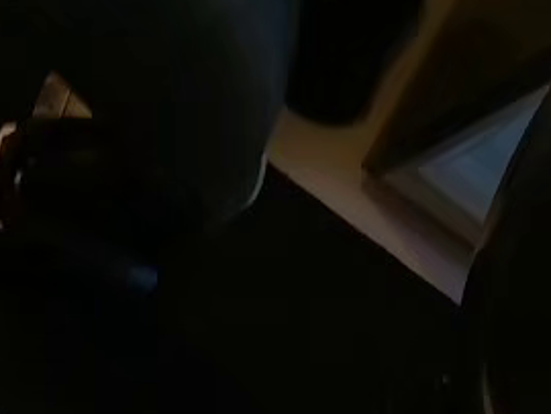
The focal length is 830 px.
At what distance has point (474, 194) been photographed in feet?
2.302

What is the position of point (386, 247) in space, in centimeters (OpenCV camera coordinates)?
(10.8, 4.0, 79.3)

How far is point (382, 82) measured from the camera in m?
0.828

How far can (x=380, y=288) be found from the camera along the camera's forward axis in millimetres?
781

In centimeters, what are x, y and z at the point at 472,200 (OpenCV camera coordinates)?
(17.3, -0.5, 71.2)

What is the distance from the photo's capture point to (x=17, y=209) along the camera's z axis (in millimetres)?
701

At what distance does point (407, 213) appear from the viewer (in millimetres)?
795

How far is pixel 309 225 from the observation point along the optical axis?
775mm

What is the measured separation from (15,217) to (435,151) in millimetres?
342

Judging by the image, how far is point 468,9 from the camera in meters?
0.833

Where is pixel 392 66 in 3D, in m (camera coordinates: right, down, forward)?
(0.119, -0.142, 0.836)

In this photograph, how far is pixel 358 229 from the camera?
789mm

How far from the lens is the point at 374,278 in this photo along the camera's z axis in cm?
78.1
